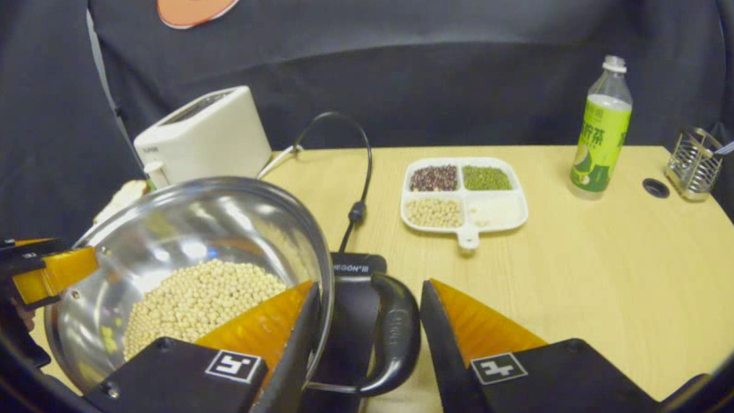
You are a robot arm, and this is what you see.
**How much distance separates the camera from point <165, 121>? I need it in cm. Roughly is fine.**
Its depth is about 34 cm.

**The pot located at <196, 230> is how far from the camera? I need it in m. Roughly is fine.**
Depth: 0.24 m.

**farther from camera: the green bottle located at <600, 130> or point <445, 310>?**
Probably the green bottle located at <600, 130>.

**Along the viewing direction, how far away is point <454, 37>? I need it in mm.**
Close to 447 mm.

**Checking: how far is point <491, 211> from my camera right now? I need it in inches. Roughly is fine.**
Somewhere near 13 in.

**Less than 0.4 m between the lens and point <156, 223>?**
Yes

